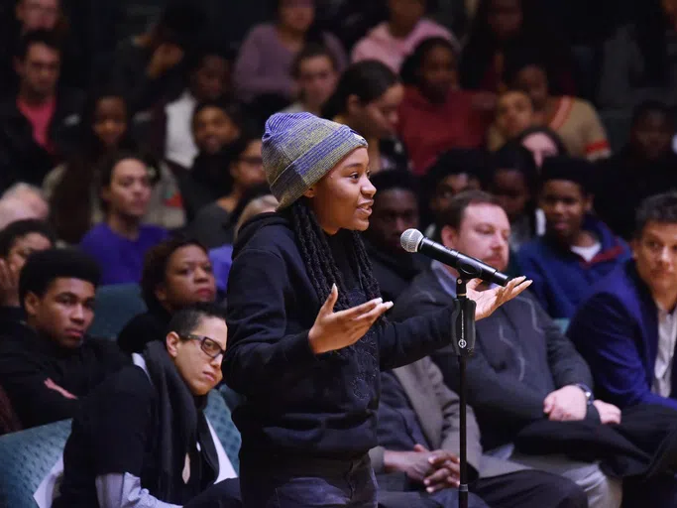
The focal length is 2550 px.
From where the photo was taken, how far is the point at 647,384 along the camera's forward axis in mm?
8600

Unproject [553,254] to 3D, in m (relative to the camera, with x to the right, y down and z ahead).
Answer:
(0.89, 0.00, 10.51)

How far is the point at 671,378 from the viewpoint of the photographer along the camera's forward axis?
8709 millimetres

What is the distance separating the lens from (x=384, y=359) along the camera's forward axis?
5.52m

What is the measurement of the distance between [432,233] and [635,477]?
2.32 m

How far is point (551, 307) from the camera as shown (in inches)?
406

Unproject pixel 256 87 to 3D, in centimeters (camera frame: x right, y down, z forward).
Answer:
(-46, -93, 1429)

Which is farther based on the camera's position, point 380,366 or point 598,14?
point 598,14

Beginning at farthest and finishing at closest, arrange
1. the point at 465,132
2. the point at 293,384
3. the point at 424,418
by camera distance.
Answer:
the point at 465,132, the point at 424,418, the point at 293,384

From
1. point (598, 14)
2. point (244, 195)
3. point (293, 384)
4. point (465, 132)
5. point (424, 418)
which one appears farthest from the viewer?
point (598, 14)

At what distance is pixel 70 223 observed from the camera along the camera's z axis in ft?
39.4

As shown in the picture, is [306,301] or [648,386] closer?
[306,301]

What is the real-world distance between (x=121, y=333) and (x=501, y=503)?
1831 millimetres

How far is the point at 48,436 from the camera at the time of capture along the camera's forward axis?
23.8 feet

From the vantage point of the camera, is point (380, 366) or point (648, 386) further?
point (648, 386)

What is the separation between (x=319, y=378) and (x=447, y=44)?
8352 millimetres

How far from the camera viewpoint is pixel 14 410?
8.06 meters

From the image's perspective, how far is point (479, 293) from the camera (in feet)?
18.9

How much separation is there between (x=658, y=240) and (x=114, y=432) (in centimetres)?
247

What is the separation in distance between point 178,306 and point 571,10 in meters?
7.16

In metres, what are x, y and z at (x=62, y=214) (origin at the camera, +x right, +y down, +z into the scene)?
(-1.30, -0.18, 12.03)

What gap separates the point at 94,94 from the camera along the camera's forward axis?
42.8ft

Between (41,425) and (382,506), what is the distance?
1341 mm
